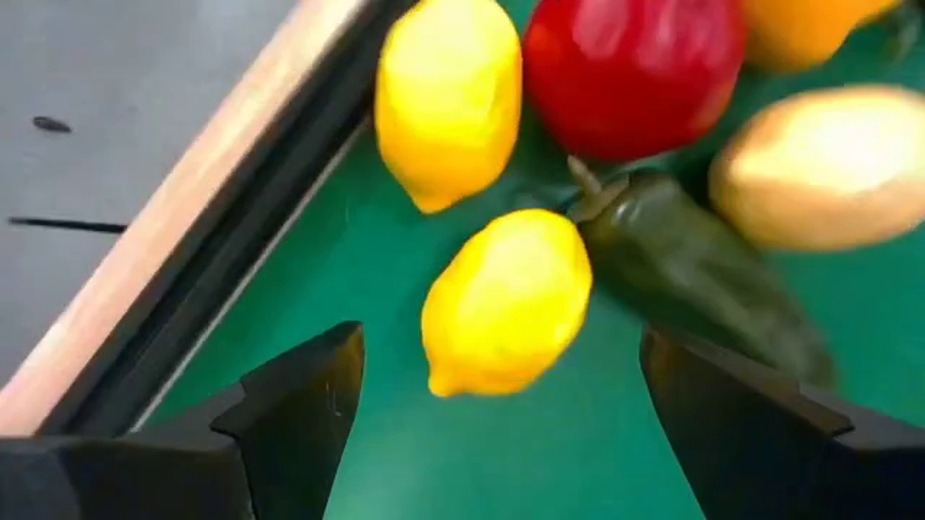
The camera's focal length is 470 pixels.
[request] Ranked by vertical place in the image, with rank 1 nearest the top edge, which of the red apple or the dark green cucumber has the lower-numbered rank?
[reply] the red apple
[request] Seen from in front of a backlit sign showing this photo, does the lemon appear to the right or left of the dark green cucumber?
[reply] left
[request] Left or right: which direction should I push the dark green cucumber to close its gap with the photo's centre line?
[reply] left
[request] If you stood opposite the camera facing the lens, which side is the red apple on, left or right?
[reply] left
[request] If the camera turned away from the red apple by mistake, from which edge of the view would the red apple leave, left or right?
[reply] right
